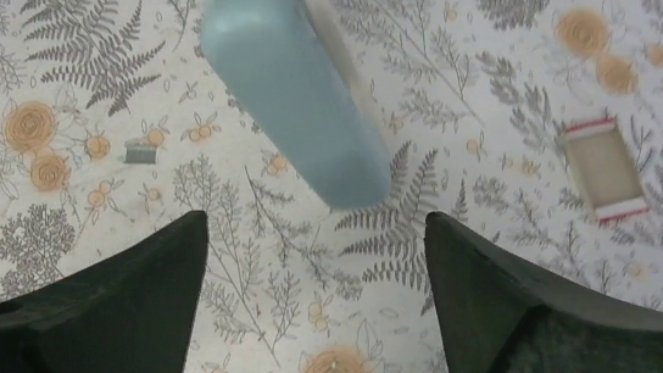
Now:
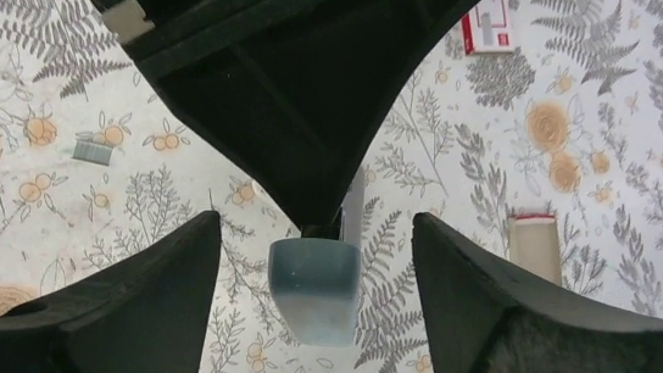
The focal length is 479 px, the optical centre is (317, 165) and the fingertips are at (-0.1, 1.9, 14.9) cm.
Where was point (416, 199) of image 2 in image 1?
[450, 135]
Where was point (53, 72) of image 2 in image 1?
[100, 97]
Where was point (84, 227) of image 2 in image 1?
[143, 219]
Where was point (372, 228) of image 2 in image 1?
[410, 172]
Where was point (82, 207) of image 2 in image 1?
[139, 203]
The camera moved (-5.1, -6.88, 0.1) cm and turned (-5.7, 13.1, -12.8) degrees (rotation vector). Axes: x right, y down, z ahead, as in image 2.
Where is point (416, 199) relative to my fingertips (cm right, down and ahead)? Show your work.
Match in image 1: (450, 135)
Lens distortion: small
Corrected for the turn = (450, 135) rotated by (5.7, -13.1, 12.8) degrees = (347, 106)
Shift in y = 106 - 199 = -93 px
Pixels from centre = 106 - 165 = -59 px
Depth = (focal length · move down - pixels from centre · move ahead) / shift = (479 · (-6.88) - (-59) · 0.1) / (-93) = (-3295.52 - (-5.9)) / (-93) = -3289.62 / (-93) = 35.4 cm
Right of the camera = (x - centre x) · depth / focal length = (416 - 317) · 35.4 / 479 = 7.3 cm
Down from the camera = (y - centre y) · depth / focal length = (199 - 165) · 35.4 / 479 = 2.5 cm
From the fingertips = (right, down, depth) - fingertips = (7.3, 2.5, 35.4) - (-0.1, 1.9, 14.9) = (7.4, 0.6, 20.5) cm
Between the fingers? no
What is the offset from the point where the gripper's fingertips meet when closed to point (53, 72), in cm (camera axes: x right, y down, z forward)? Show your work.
Match in image 1: (100, 97)
Lens distortion: small
Corrected for the turn = (100, 97) rotated by (5.7, -13.1, 12.8) degrees = (-26, -34)
Shift in y = -34 - 72 = -106 px
Pixels from centre = -34 - 165 = -199 px
Depth = (focal length · move down - pixels from centre · move ahead) / shift = (479 · (-6.88) - (-199) · 0.1) / (-106) = (-3295.52 - (-19.9)) / (-106) = -3275.62 / (-106) = 30.9 cm
Right of the camera ≈ -17.3 cm
Down from the camera ≈ -6.0 cm
From the fingertips = (right, down, depth) - fingertips = (-17.3, -6.0, 30.9) - (-0.1, 1.9, 14.9) = (-17.2, -7.9, 16.0) cm
Between the fingers? no
